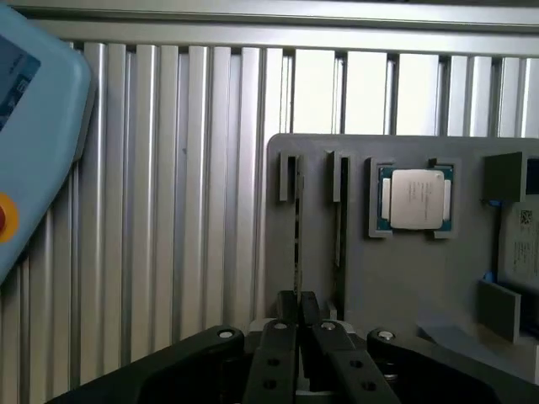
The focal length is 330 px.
More than 7 centimetres wide: is that true of the square silver processor chip at [416, 209]? Write 1 for yes and 0 for no. 0
Need depth of the square silver processor chip at [416, 209] from the camera. Reply in plain English. Somewhere near 23.2 centimetres.
